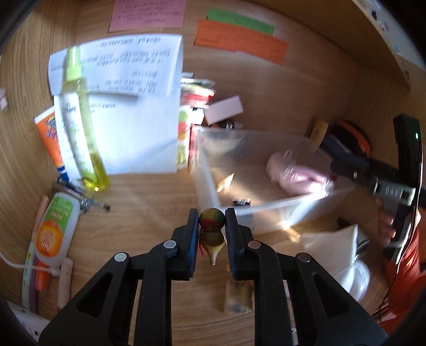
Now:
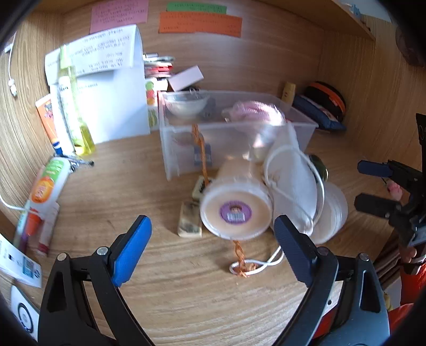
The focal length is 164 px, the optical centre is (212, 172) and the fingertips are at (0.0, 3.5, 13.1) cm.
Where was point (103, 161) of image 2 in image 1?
[121, 206]
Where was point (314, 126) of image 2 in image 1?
[350, 188]
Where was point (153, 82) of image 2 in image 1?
[187, 113]
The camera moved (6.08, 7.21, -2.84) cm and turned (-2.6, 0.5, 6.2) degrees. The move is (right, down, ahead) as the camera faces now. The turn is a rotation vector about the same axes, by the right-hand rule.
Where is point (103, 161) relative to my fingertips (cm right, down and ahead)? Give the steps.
In image 1: (121, 206)
Lens distortion: too large to triangulate
Estimated depth ~ 23.7 cm
Right of the camera ~ -19.0 cm
Down from the camera ~ -2.0 cm
From the fingertips = (right, down, depth) - fingertips = (-19.0, -2.0, 23.7) - (0.0, 3.5, 13.1) = (-19.0, -5.5, 10.6) cm
Between the fingers? no
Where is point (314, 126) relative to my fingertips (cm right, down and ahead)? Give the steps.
In image 1: (350, 188)
Lens distortion: too large to triangulate
Estimated depth ~ 23.3 cm
Right of the camera ~ 17.3 cm
Down from the camera ~ -8.0 cm
From the fingertips = (right, down, depth) - fingertips = (17.3, -8.0, 23.3) - (0.0, 3.5, 13.1) = (17.3, -11.5, 10.2) cm
Between the fingers? no
